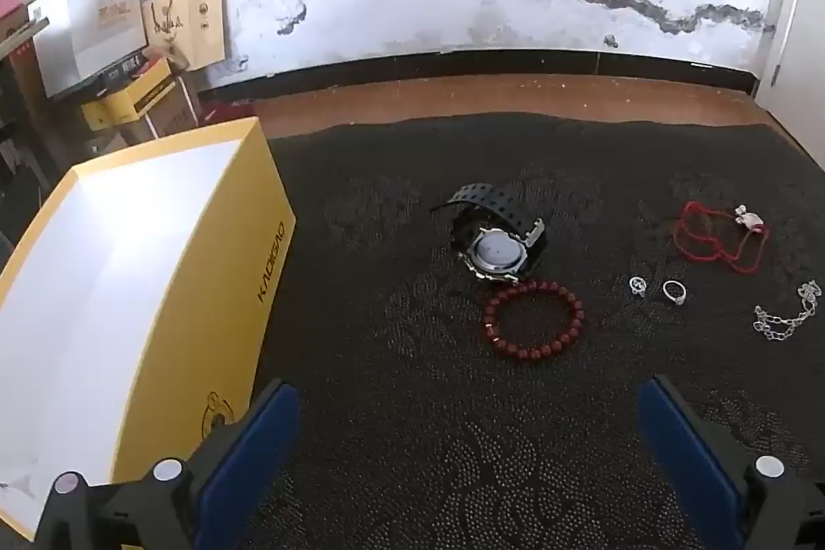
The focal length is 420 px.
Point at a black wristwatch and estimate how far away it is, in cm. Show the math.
Position in the image: (480, 240)
Edge pixels: (459, 190), (528, 271)
Apparent size = √((528 - 459)² + (271 - 190)²) = 106 px
Real size ≈ 7.1 cm
Distance from the camera = focal length · real size / apparent size = 420 · 7.1 / 106 = 28.1 cm
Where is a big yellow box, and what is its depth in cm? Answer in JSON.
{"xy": [121, 325], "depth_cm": 27.2}
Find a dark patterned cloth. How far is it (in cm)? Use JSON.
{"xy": [476, 516], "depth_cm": 19.7}
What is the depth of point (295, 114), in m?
1.393
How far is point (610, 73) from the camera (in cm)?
151.2
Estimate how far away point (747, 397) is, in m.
0.229
